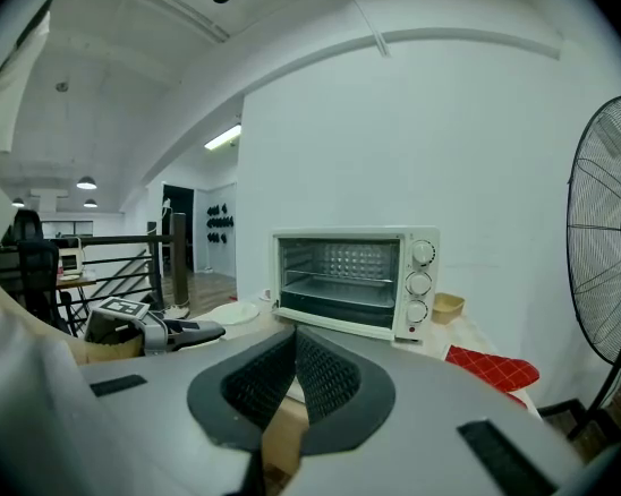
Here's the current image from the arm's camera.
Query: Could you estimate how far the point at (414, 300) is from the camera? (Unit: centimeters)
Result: 32.2 cm.
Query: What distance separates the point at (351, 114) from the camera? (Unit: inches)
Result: 27.0 in.
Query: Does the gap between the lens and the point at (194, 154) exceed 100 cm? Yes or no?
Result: Yes.
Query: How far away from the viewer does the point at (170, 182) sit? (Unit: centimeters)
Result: 307.6 cm.
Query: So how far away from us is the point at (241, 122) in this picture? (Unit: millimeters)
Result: 1009 mm.
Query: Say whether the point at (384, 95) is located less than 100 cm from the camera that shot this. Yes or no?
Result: Yes.
